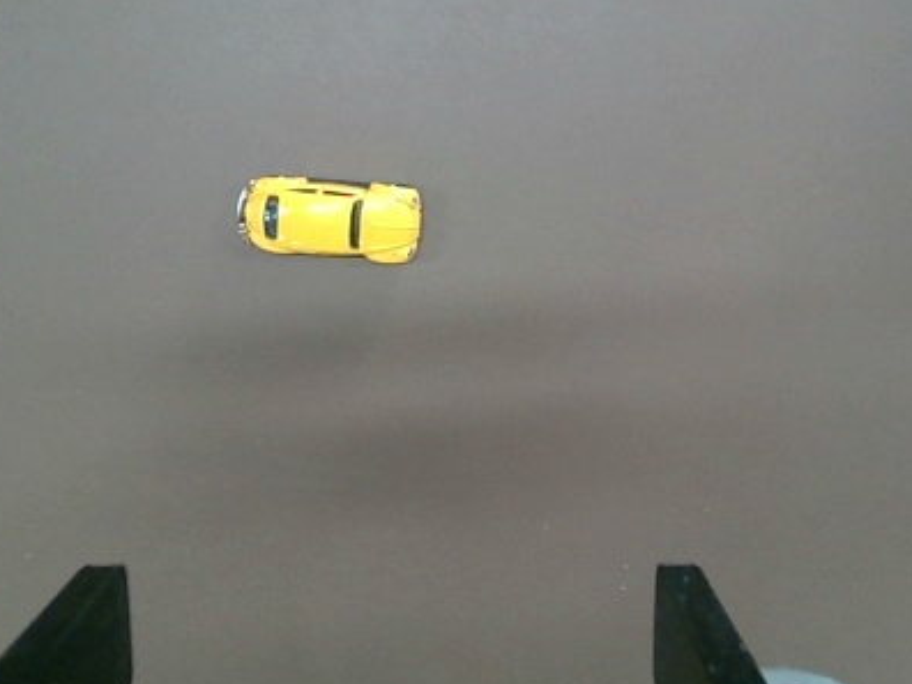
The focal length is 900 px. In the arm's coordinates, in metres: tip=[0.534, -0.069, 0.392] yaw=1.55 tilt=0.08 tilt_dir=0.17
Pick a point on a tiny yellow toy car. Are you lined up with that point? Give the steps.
Tiny yellow toy car: pixel (369, 222)
Spot straight below the gripper: (425, 238)
Offset right in the image: about -0.032 m
Offset up in the image: about 0.014 m
Image right, in the arm's axes = (cos(yaw), sin(yaw)) = (cos(1.55), sin(1.55)) = (0.021, 1.000)
Image up, in the arm's axes = (-sin(yaw), cos(yaw)) = (-1.000, 0.021)
Move = offset right * image right + offset up * image up = -0.032 * (0.021, 1.000) + 0.014 * (-1.000, 0.021) = (-0.015, -0.032) m
New position = tip + move = (0.534, -0.069) + (-0.015, -0.032) = (0.519, -0.101) m
Distance to move = sqrt((-0.015)^2 + (-0.032)^2) = 0.035 m
Lined up (within 0.02 m)? 0.035 >= 0.02, so no
